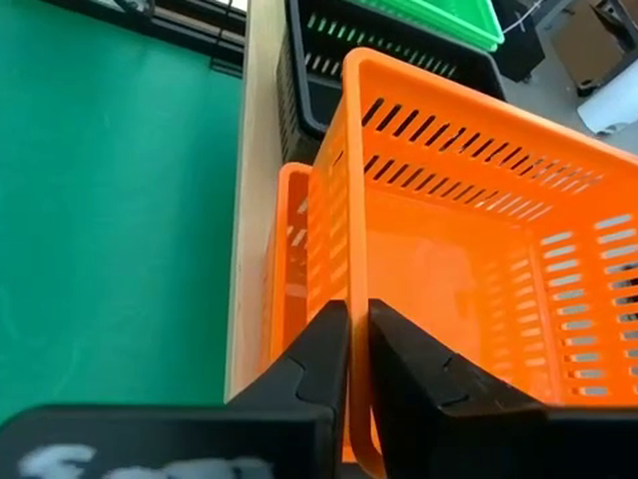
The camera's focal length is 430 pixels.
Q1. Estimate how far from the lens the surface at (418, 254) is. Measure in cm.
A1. 18.9 cm

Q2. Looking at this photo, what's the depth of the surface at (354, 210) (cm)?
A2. 10.8 cm

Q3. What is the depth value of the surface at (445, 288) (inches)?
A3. 7.4 in

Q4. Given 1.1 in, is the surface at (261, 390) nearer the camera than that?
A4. No

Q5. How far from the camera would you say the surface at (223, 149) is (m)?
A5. 0.422 m

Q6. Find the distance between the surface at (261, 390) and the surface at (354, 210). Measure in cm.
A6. 5.7 cm

